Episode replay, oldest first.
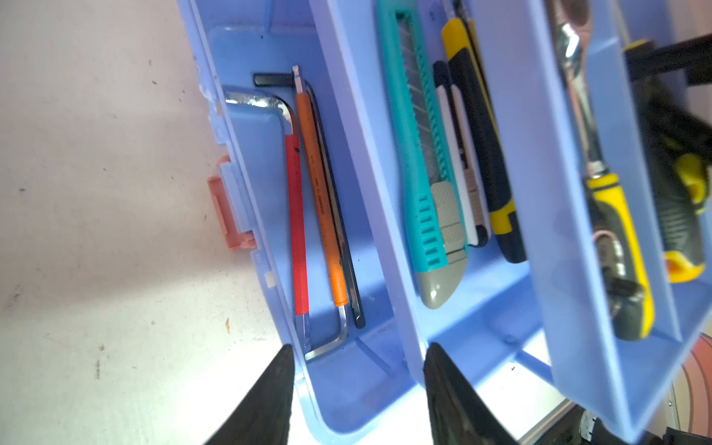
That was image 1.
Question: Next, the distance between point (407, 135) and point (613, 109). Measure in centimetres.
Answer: Approx. 9 cm

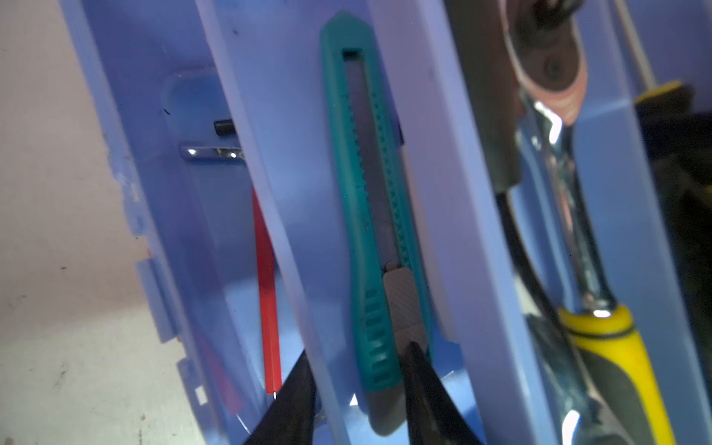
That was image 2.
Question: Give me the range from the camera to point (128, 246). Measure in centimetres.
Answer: Approx. 15 cm

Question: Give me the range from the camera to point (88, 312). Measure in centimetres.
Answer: Approx. 14 cm

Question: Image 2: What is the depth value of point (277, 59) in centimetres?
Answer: Approx. 9 cm

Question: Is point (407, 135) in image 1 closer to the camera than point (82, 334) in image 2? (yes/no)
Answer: Yes

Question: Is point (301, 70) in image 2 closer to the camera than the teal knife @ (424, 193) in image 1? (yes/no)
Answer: Yes

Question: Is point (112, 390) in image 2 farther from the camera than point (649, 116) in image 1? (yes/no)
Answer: Yes

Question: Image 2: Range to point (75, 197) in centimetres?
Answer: Approx. 14 cm

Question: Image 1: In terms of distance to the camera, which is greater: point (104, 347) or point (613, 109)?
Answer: Point (104, 347)

